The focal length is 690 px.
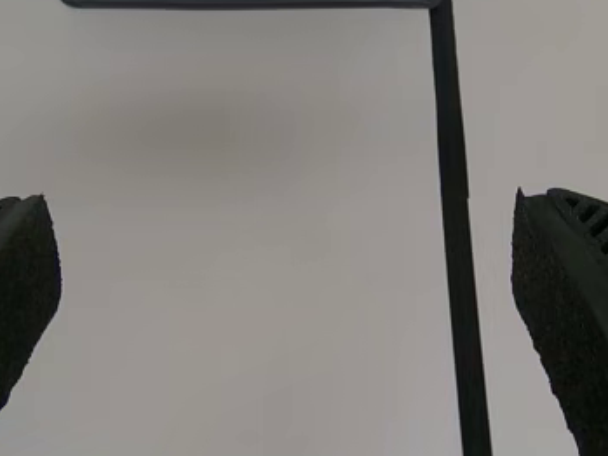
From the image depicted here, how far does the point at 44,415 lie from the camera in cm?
42.0

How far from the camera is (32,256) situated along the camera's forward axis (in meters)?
0.11

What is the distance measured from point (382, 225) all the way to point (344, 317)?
0.07m

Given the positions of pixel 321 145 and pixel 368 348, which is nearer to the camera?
pixel 368 348

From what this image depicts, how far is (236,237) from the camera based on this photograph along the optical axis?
0.46 meters

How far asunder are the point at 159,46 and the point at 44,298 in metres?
0.43

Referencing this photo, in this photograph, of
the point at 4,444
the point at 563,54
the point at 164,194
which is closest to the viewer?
the point at 4,444

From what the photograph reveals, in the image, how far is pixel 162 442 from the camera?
0.41 metres

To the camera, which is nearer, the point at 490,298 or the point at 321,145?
the point at 490,298

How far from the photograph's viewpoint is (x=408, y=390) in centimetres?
42.4

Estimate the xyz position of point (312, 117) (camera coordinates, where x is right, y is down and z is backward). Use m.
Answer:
(0.007, -0.080, -0.489)

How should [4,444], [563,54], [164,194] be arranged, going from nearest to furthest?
[4,444] < [164,194] < [563,54]

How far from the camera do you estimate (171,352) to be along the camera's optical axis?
1.418 feet

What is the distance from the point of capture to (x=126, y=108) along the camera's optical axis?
0.49 meters

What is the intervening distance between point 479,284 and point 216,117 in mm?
216

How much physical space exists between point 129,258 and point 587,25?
38.7 centimetres

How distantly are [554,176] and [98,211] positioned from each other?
315mm

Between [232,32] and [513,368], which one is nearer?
[513,368]

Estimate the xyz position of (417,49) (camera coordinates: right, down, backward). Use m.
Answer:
(0.086, -0.136, -0.509)

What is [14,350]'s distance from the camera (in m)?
0.10

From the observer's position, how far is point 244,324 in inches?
17.25

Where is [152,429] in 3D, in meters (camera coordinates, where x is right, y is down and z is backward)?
(-0.089, 0.117, -0.417)

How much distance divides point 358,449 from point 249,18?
0.32 metres
